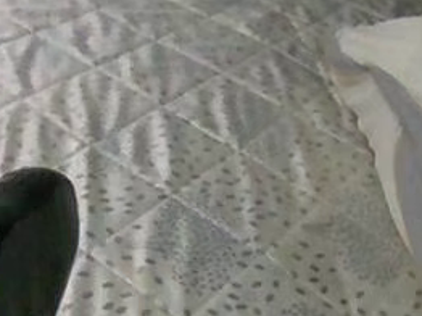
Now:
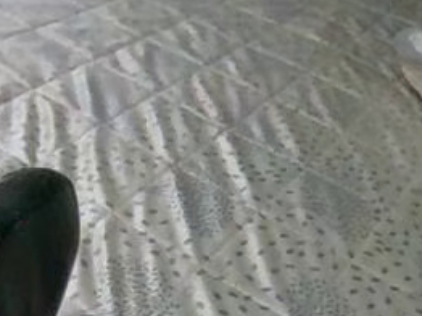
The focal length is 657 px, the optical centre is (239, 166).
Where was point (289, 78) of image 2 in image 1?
[193, 80]
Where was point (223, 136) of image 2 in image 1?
[81, 152]
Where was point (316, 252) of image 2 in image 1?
[144, 307]
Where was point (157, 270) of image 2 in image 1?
out of view
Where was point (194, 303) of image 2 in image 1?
out of view
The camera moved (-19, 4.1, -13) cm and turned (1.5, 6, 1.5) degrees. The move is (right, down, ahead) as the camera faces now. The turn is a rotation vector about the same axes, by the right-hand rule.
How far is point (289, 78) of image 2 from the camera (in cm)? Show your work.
In image 1: (193, 80)
Lens distortion: small
With the camera's turn undone = (193, 80) rotated by (-1.5, -6, -1.5) degrees = (121, 99)
Shift in x = 121 - 289 = -168 px
Pixels from centre = 121 - 239 = -118 px
Depth = (focal length * move right - pixels from centre * move ahead) / shift = (657 * (-19) - (-118) * (-13)) / (-168) = (-12483 - 1534) / (-168) = -14017 / (-168) = 83.4 cm
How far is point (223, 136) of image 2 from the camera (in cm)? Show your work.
In image 1: (81, 152)
Lens distortion: small
With the camera's turn undone = (81, 152) rotated by (-1.5, -6, -1.5) degrees = (6, 174)
Shift in x = 6 - 223 = -217 px
Pixels from centre = 6 - 239 = -233 px
Depth = (focal length * move right - pixels from centre * move ahead) / shift = (657 * (-19) - (-233) * (-13)) / (-217) = (-12483 - 3029) / (-217) = -15512 / (-217) = 71.5 cm
